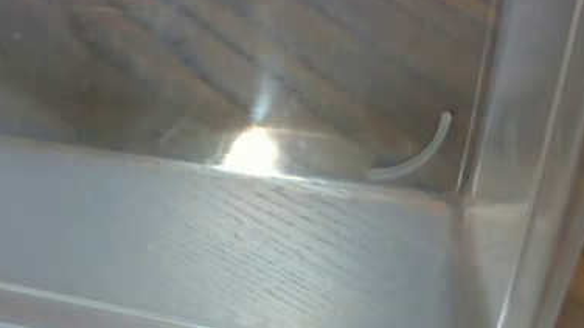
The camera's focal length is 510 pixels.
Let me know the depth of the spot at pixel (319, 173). around 19.7 cm
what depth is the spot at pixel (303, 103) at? around 19.0 cm
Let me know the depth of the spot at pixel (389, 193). around 19.1 cm
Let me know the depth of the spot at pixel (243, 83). around 19.5 cm
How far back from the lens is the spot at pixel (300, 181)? around 20.1 cm
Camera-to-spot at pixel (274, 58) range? around 18.8 cm
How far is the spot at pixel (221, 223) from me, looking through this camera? around 21.0 cm
